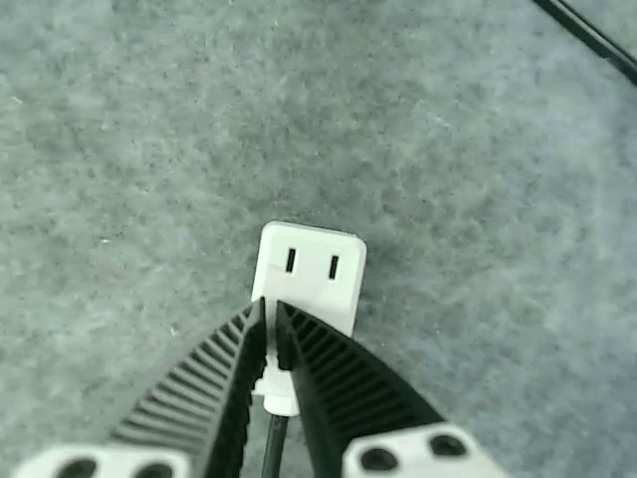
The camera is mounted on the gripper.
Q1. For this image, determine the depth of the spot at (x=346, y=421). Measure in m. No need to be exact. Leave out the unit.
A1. 0.08

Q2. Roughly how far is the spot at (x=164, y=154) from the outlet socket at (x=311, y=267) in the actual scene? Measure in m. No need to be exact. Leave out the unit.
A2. 0.06

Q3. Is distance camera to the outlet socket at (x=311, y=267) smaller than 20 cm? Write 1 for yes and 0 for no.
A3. 1

